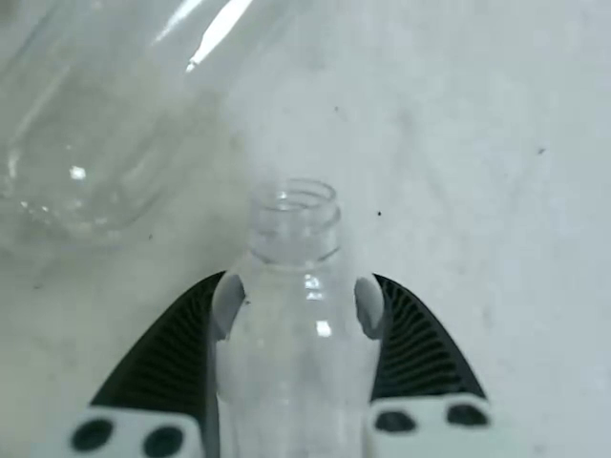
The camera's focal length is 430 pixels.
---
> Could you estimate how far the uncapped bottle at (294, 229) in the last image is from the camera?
About 0.127 m
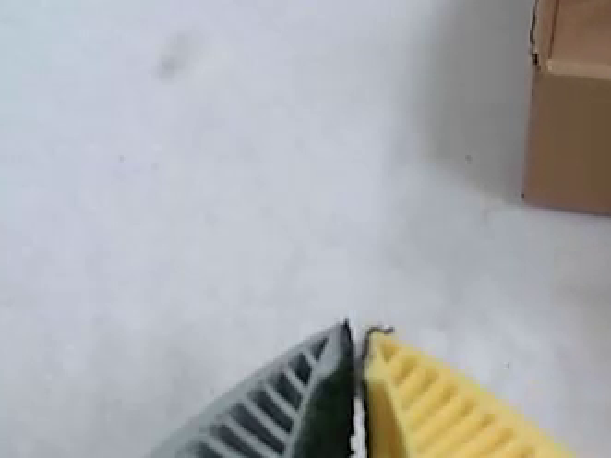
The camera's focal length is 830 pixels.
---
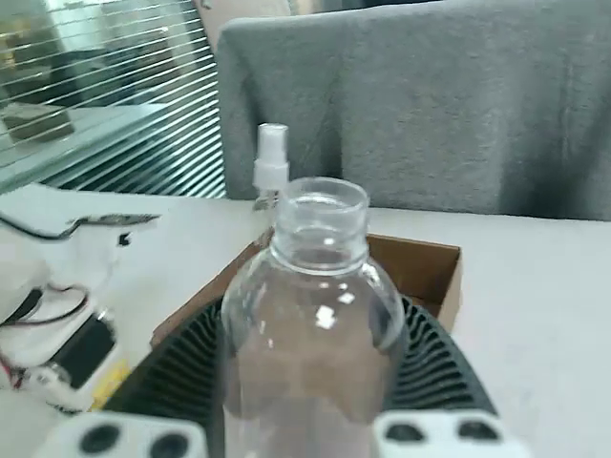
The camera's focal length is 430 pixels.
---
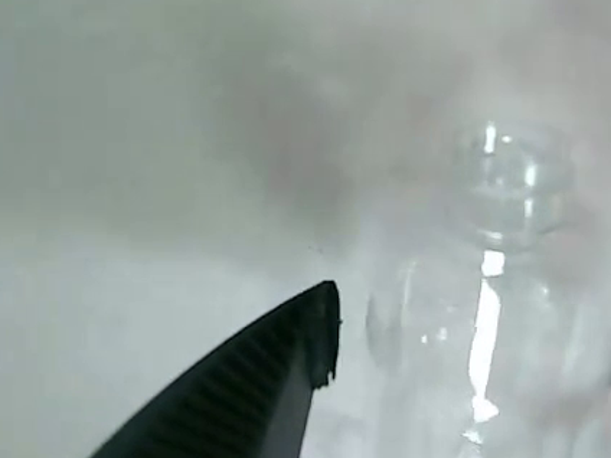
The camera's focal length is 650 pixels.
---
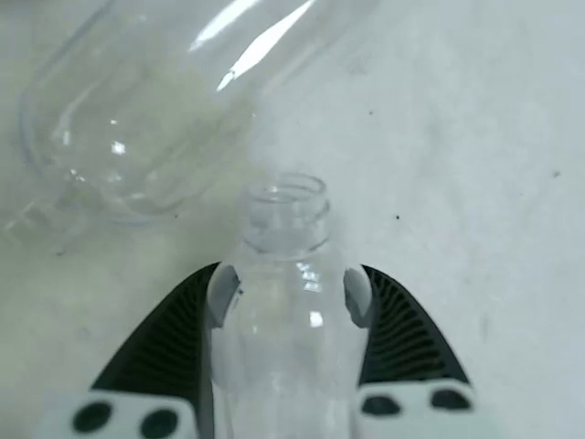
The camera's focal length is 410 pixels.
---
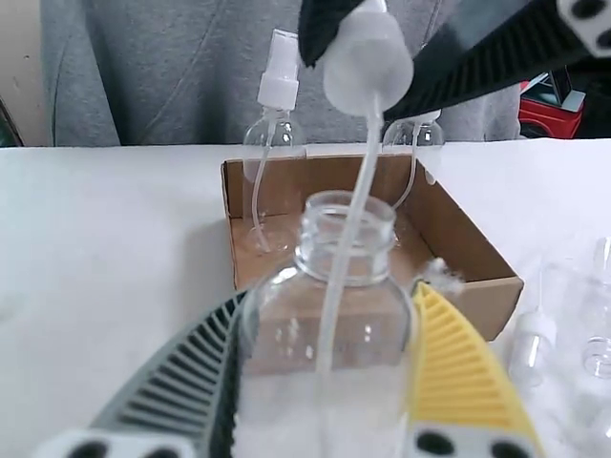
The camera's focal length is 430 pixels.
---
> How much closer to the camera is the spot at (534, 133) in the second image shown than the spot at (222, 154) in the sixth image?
0.280 m
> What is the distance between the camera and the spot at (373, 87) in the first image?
About 0.124 m
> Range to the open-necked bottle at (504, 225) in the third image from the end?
About 0.123 m
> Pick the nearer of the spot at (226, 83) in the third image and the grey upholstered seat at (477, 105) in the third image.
The grey upholstered seat at (477, 105) in the third image
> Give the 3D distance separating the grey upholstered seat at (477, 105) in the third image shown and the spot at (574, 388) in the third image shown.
About 0.263 m
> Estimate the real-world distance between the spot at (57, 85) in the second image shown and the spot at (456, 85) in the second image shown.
About 0.148 m
